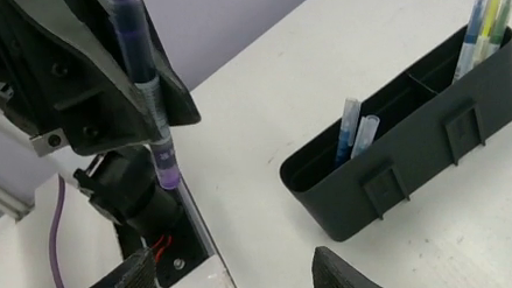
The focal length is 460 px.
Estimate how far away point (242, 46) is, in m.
0.83
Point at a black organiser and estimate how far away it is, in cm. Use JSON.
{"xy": [435, 119], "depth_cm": 41.1}
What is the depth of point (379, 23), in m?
0.64
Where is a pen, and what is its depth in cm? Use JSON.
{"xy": [475, 22], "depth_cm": 41.4}
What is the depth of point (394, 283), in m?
0.43
